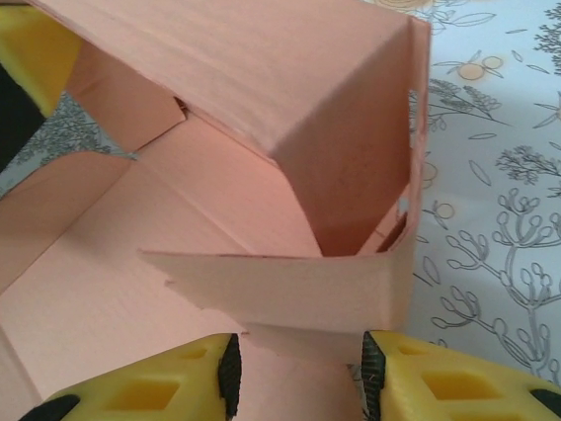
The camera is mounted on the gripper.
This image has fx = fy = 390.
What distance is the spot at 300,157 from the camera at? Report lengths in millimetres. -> 68 mm.
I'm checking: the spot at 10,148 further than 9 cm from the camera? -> Yes.
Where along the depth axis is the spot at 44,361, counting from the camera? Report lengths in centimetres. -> The camera is 17.3 cm from the spot at 44,361.
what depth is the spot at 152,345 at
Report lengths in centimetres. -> I'd say 16.2 cm.
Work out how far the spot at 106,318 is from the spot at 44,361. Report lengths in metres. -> Looks like 0.031 m.
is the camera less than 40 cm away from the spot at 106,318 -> Yes.
